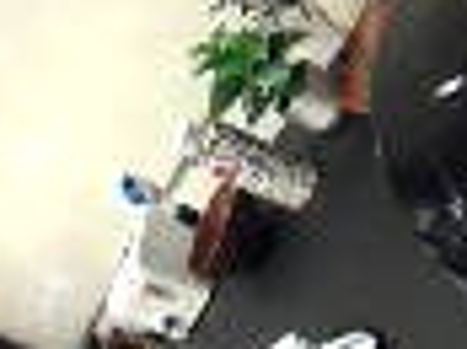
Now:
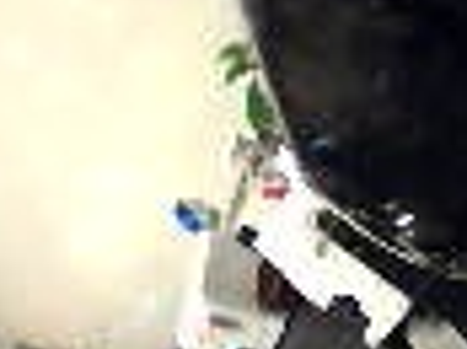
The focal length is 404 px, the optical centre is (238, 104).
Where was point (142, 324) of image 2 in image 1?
[56, 292]
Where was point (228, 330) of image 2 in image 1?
[158, 297]
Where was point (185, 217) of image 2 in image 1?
[130, 190]
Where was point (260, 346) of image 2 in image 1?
[186, 314]
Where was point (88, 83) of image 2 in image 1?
[37, 47]
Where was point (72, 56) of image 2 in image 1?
[26, 19]
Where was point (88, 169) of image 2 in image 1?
[23, 131]
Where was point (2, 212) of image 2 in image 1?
out of view
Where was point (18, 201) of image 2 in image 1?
out of view
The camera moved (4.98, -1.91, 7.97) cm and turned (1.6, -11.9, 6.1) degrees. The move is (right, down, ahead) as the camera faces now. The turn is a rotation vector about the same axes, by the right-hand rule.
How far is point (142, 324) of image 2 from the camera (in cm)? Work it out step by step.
In image 1: (56, 292)
Lens distortion: too large to triangulate
Depth by eye ~ 144.1 cm
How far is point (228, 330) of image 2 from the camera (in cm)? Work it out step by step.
In image 1: (158, 297)
Lens distortion: too large to triangulate
Depth by eye ~ 69.0 cm
